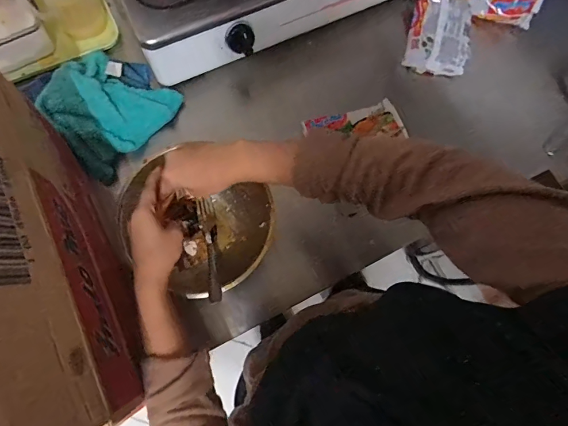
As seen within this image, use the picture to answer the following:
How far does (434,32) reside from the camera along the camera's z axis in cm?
62.9

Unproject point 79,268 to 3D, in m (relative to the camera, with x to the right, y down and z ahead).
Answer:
(-0.184, 0.049, 0.335)

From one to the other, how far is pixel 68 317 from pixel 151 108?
0.364 m

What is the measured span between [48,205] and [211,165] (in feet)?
0.528

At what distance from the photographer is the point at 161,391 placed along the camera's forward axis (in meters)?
0.359

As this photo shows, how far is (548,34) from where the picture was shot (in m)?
0.946

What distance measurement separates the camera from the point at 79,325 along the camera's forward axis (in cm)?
28.6

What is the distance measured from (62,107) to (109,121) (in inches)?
2.45

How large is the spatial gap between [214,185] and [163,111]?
219 millimetres

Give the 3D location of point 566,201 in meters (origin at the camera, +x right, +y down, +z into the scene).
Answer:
(0.181, -0.008, 0.261)

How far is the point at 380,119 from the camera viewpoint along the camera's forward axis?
604 mm

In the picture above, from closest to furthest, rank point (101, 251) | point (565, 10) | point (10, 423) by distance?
point (10, 423) < point (101, 251) < point (565, 10)

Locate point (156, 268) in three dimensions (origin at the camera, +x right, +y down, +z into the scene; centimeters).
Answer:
(-13.6, 5.8, 40.1)

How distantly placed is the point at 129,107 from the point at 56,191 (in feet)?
0.714

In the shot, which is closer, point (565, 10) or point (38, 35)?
point (38, 35)

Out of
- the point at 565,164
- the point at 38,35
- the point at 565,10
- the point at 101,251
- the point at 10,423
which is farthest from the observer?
the point at 565,10

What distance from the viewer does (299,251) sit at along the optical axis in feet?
2.265

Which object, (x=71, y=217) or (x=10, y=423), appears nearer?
(x=10, y=423)

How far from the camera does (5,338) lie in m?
0.226

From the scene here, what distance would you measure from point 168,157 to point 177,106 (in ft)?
0.656

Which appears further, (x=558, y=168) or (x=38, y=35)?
(x=558, y=168)

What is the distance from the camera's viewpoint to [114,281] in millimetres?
426

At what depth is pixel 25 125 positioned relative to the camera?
1.199ft
